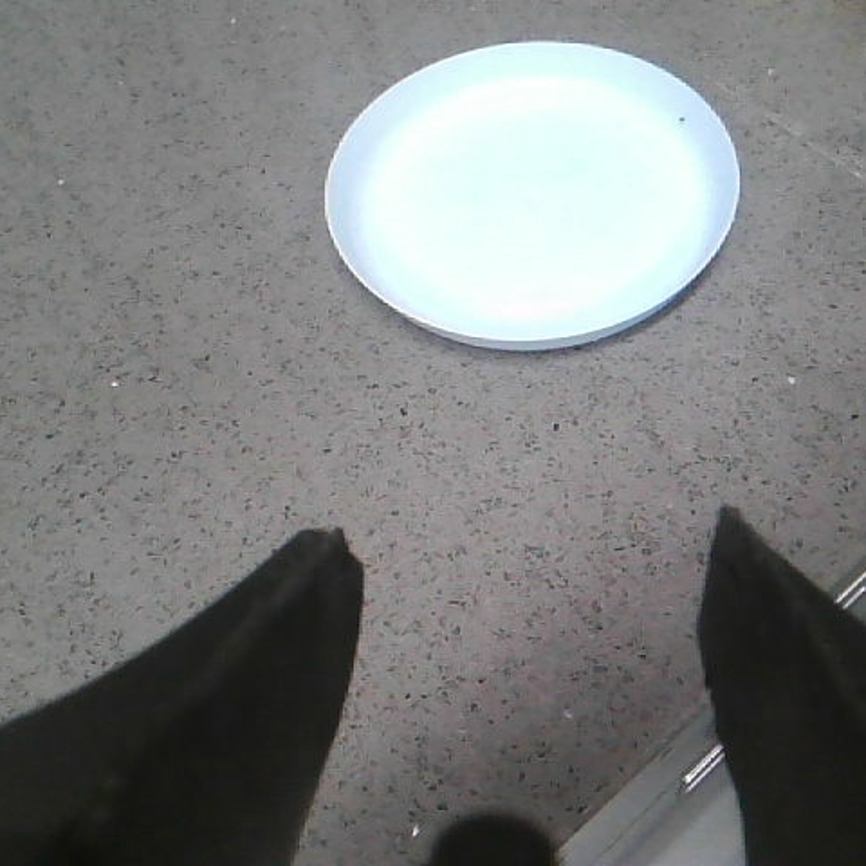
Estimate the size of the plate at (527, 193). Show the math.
Real size ≈ 18.1 cm
Edge pixels: (325, 195), (737, 195)
Apparent size = 737 − 325 = 412 px
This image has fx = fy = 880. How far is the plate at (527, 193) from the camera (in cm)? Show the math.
Distance = focal length × real size / apparent size = 880 × 18.1 / 412 = 38.7 cm
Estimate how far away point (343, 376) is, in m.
0.365
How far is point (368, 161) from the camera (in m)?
0.414
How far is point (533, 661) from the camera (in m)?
0.298
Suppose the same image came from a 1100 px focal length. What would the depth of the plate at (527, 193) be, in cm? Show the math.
Distance = focal length × real size / apparent size = 1100 × 18.1 / 412 = 48.3 cm
